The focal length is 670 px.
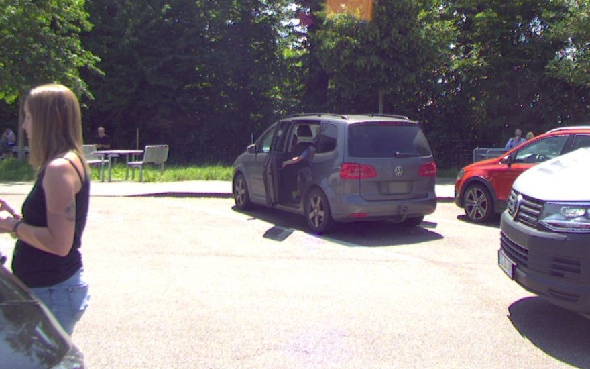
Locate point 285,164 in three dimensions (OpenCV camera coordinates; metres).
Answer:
(-0.15, -0.29, 9.90)

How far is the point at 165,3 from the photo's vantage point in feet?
90.3

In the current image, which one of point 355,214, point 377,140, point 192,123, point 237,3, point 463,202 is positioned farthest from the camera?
point 192,123

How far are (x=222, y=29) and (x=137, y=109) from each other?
485 cm

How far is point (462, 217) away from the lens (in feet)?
35.3

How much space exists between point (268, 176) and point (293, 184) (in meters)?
1.28

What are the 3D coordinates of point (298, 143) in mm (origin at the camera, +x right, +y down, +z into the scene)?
(54, -623, 10407)

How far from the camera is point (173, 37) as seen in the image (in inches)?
1074

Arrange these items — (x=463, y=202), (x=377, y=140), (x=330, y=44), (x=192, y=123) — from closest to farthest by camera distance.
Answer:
(x=377, y=140) < (x=463, y=202) < (x=330, y=44) < (x=192, y=123)

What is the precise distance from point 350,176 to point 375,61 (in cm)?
925

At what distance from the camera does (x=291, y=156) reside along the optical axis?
1030 cm

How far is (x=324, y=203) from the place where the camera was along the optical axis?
9.21 m

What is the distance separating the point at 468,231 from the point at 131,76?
19812mm

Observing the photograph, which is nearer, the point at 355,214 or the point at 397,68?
the point at 355,214

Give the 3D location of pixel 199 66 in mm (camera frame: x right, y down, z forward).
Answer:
(-3786, -4512, 26084)

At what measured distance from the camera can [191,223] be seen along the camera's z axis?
992 centimetres

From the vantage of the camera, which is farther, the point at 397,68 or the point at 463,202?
the point at 397,68

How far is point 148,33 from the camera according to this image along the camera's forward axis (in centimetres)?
2637

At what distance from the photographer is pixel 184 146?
93.9 feet

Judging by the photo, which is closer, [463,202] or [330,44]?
[463,202]

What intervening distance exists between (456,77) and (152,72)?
12.0m

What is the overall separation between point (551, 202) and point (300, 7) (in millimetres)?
24365

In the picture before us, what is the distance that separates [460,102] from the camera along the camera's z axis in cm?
2439
